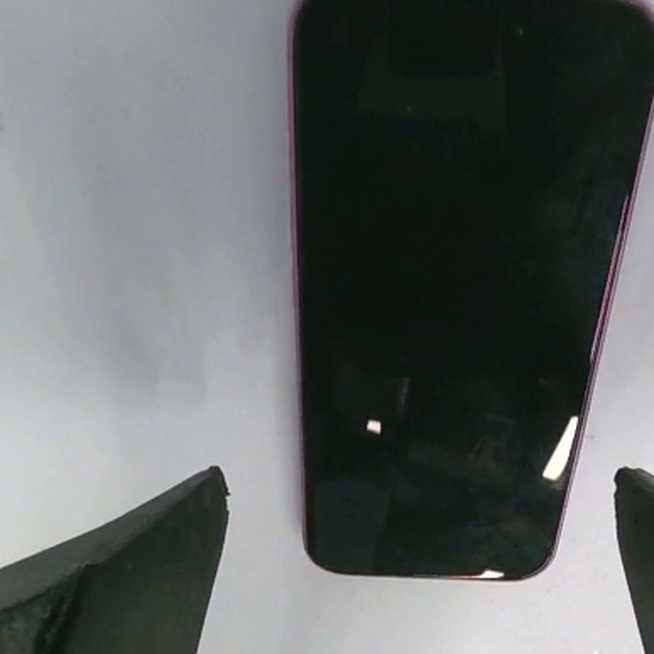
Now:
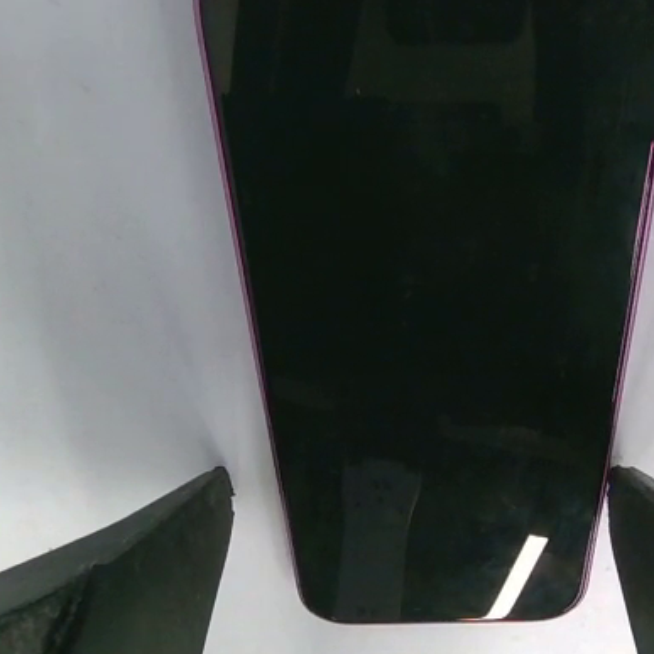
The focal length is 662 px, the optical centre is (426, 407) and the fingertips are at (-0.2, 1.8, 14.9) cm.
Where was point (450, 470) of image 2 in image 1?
[447, 434]
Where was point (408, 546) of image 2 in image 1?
[406, 501]
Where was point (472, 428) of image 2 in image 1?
[471, 397]
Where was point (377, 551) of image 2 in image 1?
[378, 504]
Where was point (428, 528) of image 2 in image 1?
[425, 484]
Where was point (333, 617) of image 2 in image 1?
[332, 567]
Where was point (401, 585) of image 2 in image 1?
[396, 539]
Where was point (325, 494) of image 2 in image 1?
[339, 453]
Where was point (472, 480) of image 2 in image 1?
[467, 443]
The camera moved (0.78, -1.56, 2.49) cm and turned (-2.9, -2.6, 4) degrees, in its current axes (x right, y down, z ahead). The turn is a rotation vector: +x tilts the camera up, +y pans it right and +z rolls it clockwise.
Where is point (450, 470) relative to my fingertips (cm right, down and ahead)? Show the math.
Match in image 1: (447, 434)
Lens distortion: small
Without the rotation = (447, 434) rotated by (2.9, 2.6, -4) degrees = (478, 398)
Shift in y = 398 − 470 = -72 px
Pixels from centre = 398 − 407 = -9 px
Depth = (focal length × move down − pixels from centre × move ahead) / shift = (662 × (-1.56) − (-9) × 2.49) / (-72) = (-1032.72 − (-22.41)) / (-72) = -1010.31 / (-72) = 14.0 cm
Right of the camera = (x − centre x) × depth / focal length = (450 − 426) × 14.0 / 662 = 0.5 cm
Down from the camera = (y − centre y) × depth / focal length = (470 − 407) × 14.0 / 662 = 1.3 cm
From the fingertips = (right, down, depth) − fingertips = (0.5, 1.3, 14.0) − (-0.2, 1.8, 14.9) = (0.7, -0.5, -0.9) cm
Between the fingers? yes
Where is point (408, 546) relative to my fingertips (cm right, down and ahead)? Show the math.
Match in image 1: (406, 501)
Lens distortion: small
Without the rotation = (406, 501) rotated by (2.9, 2.6, -4) degrees = (441, 467)
Shift in y = 467 − 546 = -79 px
Pixels from centre = 467 − 407 = 60 px
Depth = (focal length × move down − pixels from centre × move ahead) / shift = (662 × (-1.56) − 60 × 2.49) / (-79) = (-1032.72 − 149.4) / (-79) = -1182.12 / (-79) = 15.0 cm
Right of the camera = (x − centre x) × depth / focal length = (408 − 426) × 15.0 / 662 = -0.4 cm
Down from the camera = (y − centre y) × depth / focal length = (546 − 407) × 15.0 / 662 = 3.1 cm
From the fingertips = (right, down, depth) − fingertips = (-0.4, 3.1, 15.0) − (-0.2, 1.8, 14.9) = (-0.2, 1.3, 0.1) cm
Between the fingers? yes
